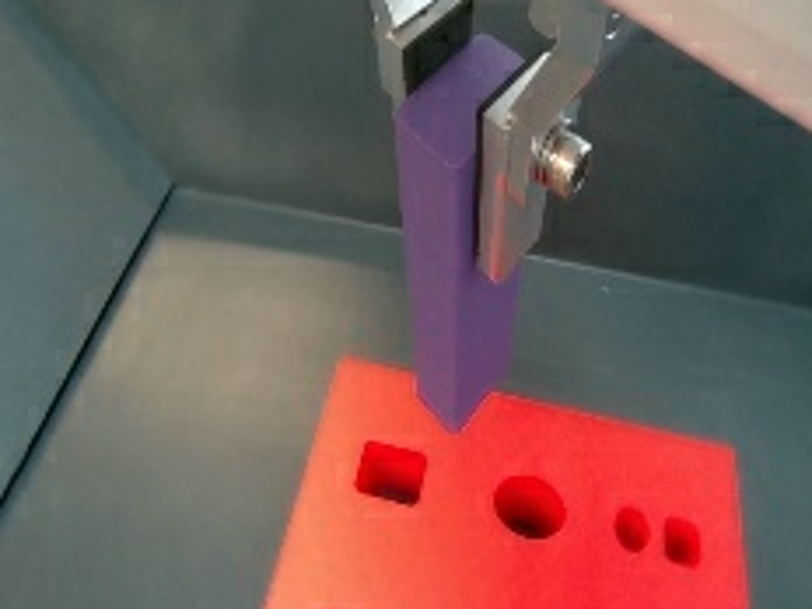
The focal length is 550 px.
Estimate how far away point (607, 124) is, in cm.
36.9
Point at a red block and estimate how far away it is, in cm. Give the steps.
Position in the image: (537, 586)
Opposite edges: (278, 565), (743, 565)
Apparent size = 743 - 278 = 465 px
Real size: about 23.3 cm
Distance from the camera = focal length * real size / apparent size = 550 * 23.3 / 465 = 27.6 cm
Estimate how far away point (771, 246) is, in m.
0.384
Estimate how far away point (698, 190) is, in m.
0.377
